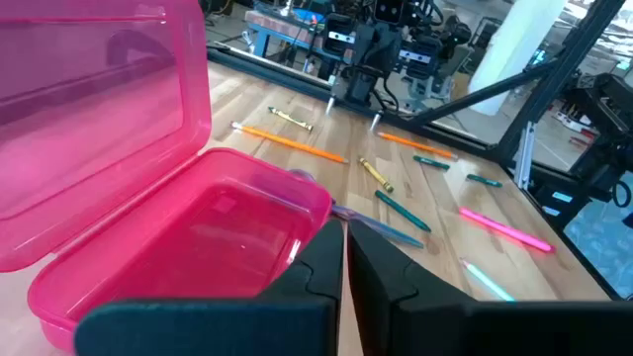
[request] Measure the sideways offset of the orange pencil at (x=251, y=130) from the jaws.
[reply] left: 11.5 cm
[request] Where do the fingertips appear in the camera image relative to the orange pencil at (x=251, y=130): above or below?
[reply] below
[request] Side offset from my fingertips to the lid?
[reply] left: 17.1 cm
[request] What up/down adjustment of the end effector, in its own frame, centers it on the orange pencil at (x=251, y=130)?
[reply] down: 3.9 cm
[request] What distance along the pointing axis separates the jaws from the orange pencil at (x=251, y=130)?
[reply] approximately 39.6 cm
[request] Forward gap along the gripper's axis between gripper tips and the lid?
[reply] approximately 14.3 cm
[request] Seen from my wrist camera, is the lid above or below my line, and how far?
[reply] up: 1.5 cm
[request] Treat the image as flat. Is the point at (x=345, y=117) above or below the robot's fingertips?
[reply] above
